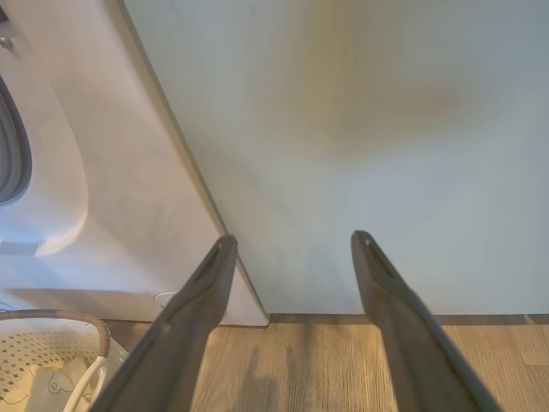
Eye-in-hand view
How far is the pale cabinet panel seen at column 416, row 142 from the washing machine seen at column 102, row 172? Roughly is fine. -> 256 millimetres.
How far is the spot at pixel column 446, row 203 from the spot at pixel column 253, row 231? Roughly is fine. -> 178 millimetres.
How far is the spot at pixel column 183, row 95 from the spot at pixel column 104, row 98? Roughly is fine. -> 56 millimetres.
